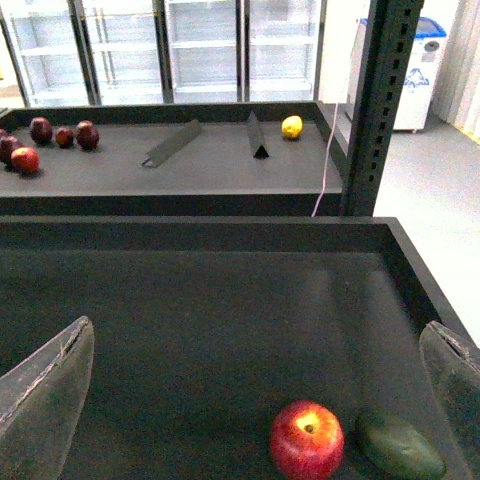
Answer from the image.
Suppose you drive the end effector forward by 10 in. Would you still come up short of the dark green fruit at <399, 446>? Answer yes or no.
No.
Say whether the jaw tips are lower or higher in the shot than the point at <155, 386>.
Higher.
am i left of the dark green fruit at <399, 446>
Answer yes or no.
Yes.
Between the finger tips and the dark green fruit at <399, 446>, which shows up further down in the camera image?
The dark green fruit at <399, 446>.
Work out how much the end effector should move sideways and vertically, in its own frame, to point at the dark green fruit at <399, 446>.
Right 7.1 in, then down 13.1 in.
